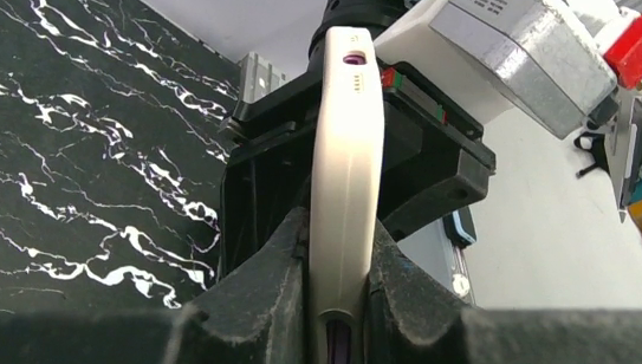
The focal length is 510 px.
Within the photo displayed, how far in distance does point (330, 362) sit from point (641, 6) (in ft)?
2.75

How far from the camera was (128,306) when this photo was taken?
0.45 m

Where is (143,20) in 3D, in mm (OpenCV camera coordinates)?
(-226, -206, 650)

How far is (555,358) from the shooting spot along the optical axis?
0.105 ft

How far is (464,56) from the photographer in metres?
0.15

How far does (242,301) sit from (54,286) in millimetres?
396

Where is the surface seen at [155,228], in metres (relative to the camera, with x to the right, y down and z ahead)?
(-0.162, 0.045, 0.513)

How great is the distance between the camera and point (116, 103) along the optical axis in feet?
1.81

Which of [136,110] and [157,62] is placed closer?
[136,110]

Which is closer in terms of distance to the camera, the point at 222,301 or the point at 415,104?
the point at 222,301

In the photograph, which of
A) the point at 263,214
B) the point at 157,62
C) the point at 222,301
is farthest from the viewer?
the point at 157,62

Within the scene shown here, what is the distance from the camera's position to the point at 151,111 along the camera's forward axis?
23.10 inches

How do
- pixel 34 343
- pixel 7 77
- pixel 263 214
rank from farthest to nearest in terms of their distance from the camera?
pixel 7 77, pixel 263 214, pixel 34 343

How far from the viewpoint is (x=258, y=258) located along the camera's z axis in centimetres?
10.1

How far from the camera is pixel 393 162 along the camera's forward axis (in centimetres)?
18.7

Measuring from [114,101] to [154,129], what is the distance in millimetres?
51

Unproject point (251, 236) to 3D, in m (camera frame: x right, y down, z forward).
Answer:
(-0.029, 0.023, 0.220)

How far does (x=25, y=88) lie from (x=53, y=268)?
0.18 m

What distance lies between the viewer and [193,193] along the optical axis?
0.57m

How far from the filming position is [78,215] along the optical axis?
0.46 m

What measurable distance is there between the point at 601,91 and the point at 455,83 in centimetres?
5.1

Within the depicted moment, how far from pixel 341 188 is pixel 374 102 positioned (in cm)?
1.8

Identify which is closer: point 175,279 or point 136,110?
point 175,279
